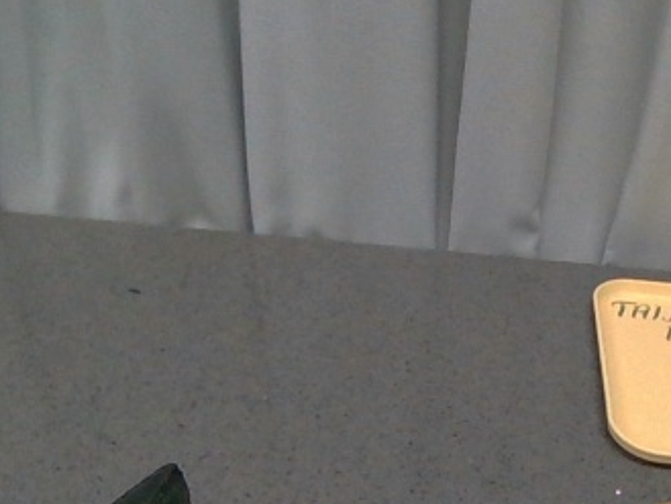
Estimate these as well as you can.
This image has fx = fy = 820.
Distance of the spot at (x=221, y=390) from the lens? About 57.8 centimeters.
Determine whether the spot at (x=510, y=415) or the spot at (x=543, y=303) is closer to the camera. The spot at (x=510, y=415).
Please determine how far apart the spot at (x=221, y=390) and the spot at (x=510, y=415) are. About 20.2 centimeters.
